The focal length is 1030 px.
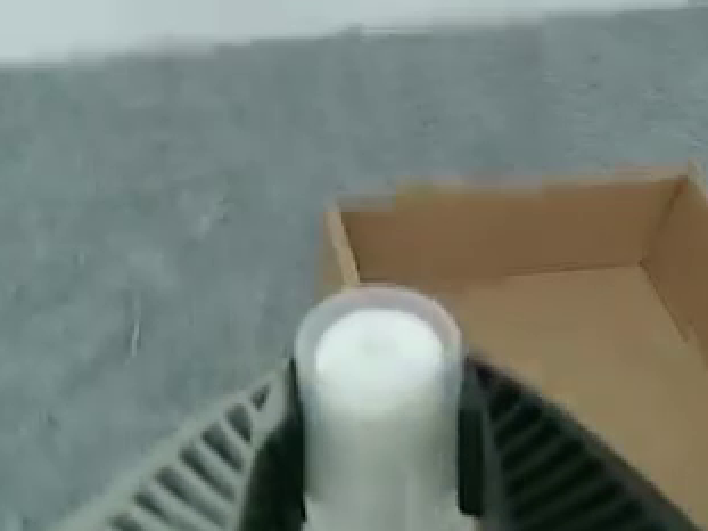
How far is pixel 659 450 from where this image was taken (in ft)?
1.135

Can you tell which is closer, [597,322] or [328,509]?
[328,509]

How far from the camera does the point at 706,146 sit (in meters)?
0.441

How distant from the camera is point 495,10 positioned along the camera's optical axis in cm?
52.8

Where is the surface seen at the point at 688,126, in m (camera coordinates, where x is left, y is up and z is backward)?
(-0.150, 0.062, -0.449)

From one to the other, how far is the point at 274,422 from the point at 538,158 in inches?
13.07

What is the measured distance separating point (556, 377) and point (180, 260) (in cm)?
14.0

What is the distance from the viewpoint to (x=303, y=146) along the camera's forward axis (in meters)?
0.418

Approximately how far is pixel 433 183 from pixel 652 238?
0.293ft

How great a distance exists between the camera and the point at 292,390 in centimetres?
12.2

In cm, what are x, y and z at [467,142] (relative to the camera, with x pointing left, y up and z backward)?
(-4.8, 5.2, -43.2)

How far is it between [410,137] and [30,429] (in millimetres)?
190

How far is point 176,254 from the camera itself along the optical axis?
0.376 m

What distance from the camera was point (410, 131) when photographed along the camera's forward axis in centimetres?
43.2

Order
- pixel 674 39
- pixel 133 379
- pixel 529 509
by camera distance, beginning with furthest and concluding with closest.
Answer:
1. pixel 674 39
2. pixel 133 379
3. pixel 529 509

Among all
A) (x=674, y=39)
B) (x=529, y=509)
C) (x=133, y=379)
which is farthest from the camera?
(x=674, y=39)

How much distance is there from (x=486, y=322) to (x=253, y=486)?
10.92 inches

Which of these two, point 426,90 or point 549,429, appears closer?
point 549,429

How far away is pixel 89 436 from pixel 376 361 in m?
0.227

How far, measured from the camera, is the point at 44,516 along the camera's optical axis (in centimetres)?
31.1

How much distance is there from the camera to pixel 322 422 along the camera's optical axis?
0.121 m

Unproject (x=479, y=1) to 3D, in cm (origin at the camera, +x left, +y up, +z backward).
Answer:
(-6.5, 13.7, -52.3)

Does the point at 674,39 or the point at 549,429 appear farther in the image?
the point at 674,39
